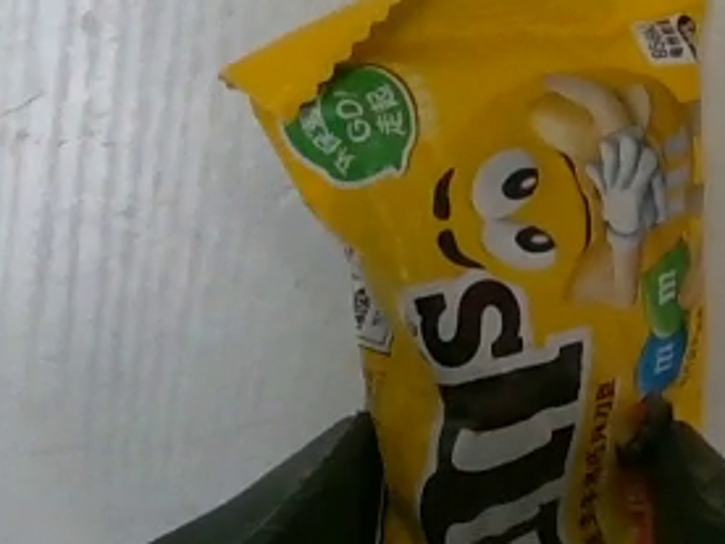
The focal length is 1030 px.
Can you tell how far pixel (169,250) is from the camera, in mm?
Roughly 147 millimeters
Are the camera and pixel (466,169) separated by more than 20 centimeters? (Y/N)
N
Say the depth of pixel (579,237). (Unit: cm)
Roughly 11.8 centimeters
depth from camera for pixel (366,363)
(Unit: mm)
Roughly 126 millimeters
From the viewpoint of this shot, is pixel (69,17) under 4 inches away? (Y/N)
N
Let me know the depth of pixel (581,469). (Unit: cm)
Roughly 12.5 centimeters
